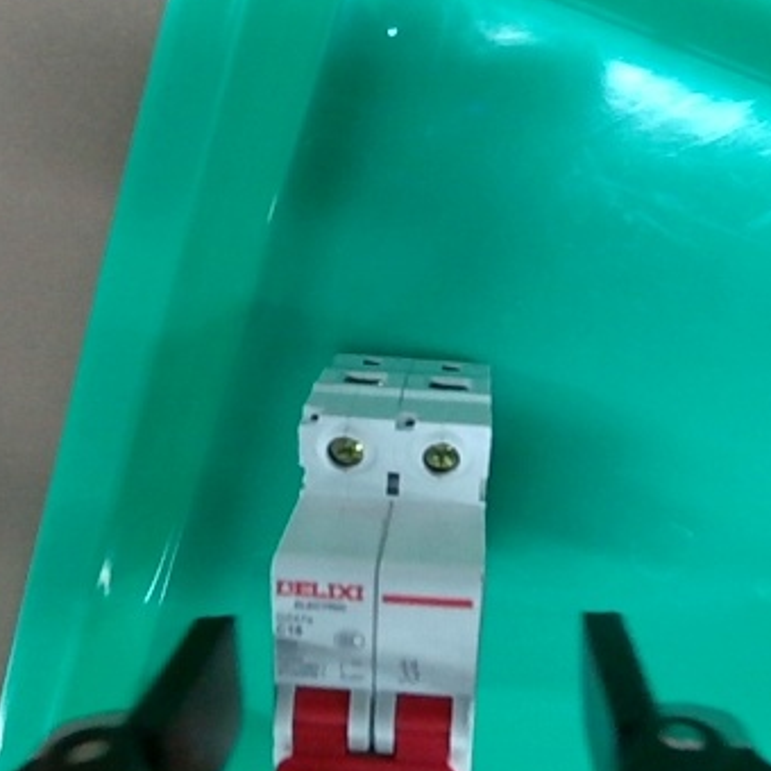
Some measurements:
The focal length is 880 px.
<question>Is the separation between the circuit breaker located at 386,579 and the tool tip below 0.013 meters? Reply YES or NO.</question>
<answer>NO.</answer>
